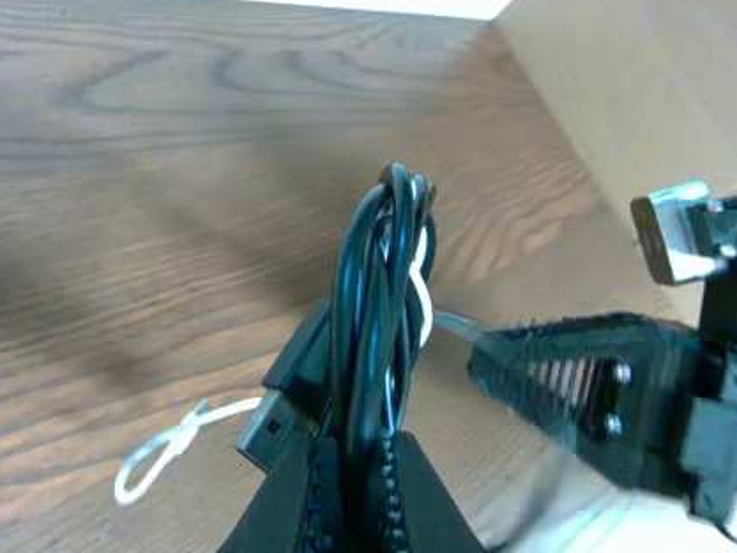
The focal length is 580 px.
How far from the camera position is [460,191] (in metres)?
0.638

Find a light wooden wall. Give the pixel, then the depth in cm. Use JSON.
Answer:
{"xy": [720, 68], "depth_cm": 72.0}

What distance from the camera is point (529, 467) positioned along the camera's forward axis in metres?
0.517

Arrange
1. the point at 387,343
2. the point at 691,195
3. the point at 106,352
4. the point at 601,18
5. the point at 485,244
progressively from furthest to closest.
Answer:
the point at 601,18, the point at 485,244, the point at 106,352, the point at 691,195, the point at 387,343

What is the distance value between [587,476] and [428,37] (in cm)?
55.7

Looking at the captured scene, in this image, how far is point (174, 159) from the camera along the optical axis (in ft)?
1.400

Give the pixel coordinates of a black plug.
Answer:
[276,414]

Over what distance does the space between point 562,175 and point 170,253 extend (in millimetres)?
600

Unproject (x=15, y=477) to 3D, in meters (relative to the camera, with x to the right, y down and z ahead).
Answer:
(-0.179, 0.102, 0.286)

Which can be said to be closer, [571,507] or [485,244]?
[571,507]

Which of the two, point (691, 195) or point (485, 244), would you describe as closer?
point (691, 195)

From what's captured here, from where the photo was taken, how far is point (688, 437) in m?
0.214

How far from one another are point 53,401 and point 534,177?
0.627 meters

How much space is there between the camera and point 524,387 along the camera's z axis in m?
0.249

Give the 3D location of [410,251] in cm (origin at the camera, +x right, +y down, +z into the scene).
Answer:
(0.8, -0.5, 11.1)

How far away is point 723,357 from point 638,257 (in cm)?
67.7

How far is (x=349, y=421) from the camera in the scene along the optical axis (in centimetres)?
9.2

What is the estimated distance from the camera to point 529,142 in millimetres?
792

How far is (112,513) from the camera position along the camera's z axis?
1.006 ft
